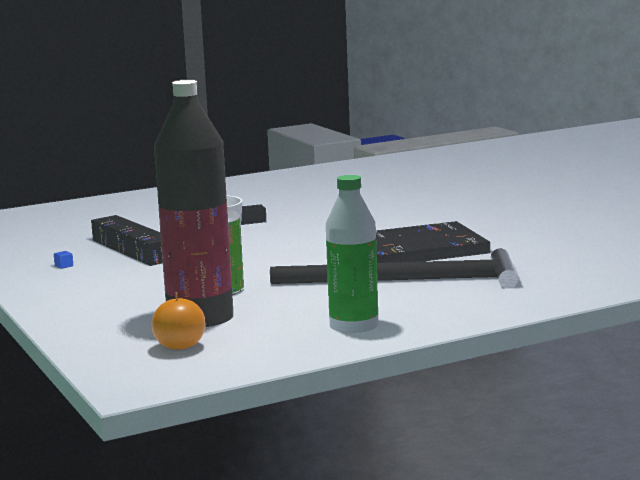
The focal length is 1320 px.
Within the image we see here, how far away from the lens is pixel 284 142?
464.2cm

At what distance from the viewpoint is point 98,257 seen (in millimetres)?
2037

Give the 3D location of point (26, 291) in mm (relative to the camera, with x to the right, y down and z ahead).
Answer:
(-419, 73, 1879)

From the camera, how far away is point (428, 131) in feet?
18.209

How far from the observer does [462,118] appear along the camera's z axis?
5424mm

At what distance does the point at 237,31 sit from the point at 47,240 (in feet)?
10.343

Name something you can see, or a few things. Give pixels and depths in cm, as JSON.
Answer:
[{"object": "hammer", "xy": [412, 270], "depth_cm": 184.3}, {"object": "book", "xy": [429, 243], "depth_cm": 197.0}]

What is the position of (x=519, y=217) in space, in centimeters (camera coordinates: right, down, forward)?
(32.8, -3.7, 216.8)

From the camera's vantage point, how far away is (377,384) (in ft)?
10.764

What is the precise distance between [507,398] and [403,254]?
4.334 feet

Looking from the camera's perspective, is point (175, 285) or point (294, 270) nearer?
point (175, 285)

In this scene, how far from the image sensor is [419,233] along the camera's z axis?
6.650 feet

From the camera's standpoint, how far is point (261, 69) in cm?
532.7

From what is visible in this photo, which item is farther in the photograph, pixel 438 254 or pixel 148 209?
pixel 148 209

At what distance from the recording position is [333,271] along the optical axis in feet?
5.385

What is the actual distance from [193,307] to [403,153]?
117.9cm

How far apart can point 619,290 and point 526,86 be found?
351.0cm

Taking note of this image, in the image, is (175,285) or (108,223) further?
(108,223)
